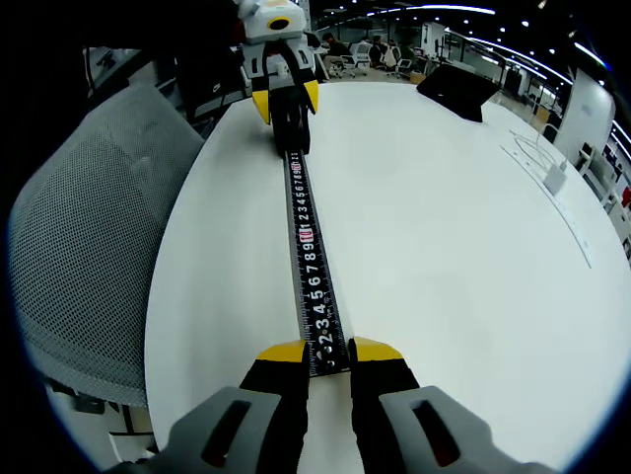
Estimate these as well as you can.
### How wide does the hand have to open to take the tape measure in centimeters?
2.5 cm.

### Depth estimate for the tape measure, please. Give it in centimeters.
12.2 cm.

